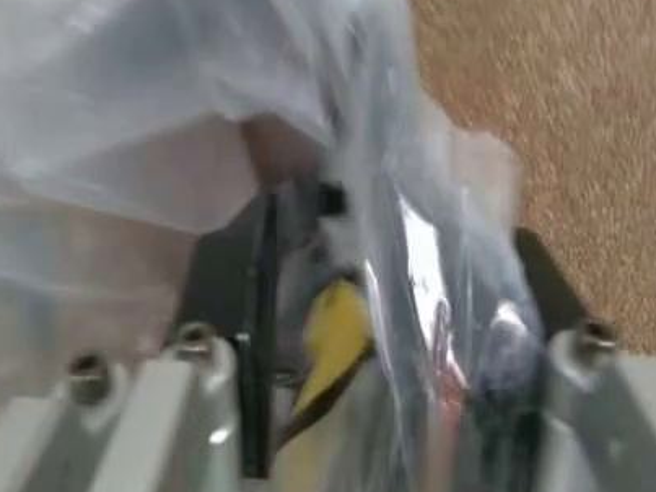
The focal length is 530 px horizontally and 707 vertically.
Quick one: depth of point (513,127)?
33.3 centimeters.
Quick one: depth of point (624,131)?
30.5 centimeters.
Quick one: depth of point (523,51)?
33.3 centimeters.
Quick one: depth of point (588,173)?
31.1 centimeters.
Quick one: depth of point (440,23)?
35.4 centimeters.
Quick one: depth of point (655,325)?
28.6 centimeters.
